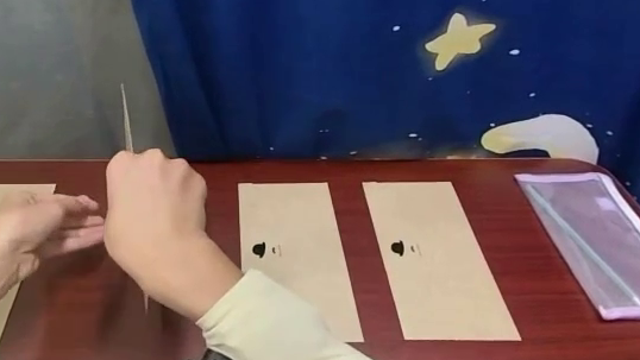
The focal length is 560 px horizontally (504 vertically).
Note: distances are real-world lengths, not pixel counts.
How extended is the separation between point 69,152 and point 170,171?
0.336 metres

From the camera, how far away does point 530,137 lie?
2.485 ft

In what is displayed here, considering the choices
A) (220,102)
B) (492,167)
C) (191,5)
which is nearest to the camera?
(191,5)

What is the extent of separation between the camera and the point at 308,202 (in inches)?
26.55

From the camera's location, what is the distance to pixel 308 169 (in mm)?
719

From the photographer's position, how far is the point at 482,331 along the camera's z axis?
57.9 cm

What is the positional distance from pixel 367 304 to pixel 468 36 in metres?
0.321

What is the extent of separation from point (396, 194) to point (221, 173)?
0.213 meters

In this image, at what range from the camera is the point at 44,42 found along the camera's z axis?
53.2 centimetres

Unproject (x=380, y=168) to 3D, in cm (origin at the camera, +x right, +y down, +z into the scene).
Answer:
(7.5, -1.8, 73.6)

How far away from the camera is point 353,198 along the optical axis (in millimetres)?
693

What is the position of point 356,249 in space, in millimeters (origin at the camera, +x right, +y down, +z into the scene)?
(37, 80, 635)

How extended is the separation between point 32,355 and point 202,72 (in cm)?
33.1

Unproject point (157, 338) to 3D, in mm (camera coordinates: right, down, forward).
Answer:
(-149, 159, 527)

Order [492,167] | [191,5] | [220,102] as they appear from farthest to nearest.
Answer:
[492,167]
[220,102]
[191,5]

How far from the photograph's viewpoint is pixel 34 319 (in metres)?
0.515

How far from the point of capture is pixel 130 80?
0.578 metres

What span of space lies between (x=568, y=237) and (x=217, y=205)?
15.40 inches

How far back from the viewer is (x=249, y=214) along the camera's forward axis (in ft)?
2.125

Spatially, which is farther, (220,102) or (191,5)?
(220,102)

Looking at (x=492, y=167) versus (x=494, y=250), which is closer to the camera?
(x=494, y=250)

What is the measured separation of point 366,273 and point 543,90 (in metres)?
0.320
